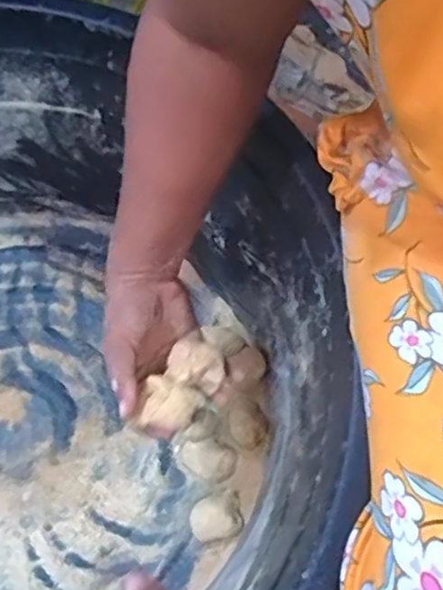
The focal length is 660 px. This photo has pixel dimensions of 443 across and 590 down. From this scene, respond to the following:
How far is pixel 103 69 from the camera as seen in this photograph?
654 mm

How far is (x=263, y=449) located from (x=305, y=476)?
166 millimetres

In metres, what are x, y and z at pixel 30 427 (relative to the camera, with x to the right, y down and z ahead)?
(-0.209, 0.146, 0.726)

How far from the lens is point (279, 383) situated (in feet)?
2.128

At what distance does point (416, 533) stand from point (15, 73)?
0.587 meters

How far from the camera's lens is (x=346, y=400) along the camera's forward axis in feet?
1.540

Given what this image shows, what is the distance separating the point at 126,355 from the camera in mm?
516

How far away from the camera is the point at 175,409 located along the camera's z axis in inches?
20.13

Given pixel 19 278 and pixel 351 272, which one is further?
pixel 19 278

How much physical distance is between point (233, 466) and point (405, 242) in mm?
388

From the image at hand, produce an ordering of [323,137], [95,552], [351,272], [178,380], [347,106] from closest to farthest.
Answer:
[351,272]
[323,137]
[178,380]
[95,552]
[347,106]

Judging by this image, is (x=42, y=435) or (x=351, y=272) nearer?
(x=351, y=272)

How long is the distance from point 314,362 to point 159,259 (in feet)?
0.510

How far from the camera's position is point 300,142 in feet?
1.771

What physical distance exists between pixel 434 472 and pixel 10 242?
0.654 meters

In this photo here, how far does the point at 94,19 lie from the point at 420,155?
17.75 inches

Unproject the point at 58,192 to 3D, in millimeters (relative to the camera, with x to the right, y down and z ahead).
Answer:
(-195, -122, 811)

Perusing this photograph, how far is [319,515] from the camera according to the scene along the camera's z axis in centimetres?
44.6

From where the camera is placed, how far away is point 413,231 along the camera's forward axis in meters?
0.359

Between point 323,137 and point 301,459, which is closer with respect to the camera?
point 323,137

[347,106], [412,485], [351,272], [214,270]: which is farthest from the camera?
[347,106]

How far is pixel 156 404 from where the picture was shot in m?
0.509

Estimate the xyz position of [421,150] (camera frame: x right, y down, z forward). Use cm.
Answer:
(7.8, -5.6, 25.5)
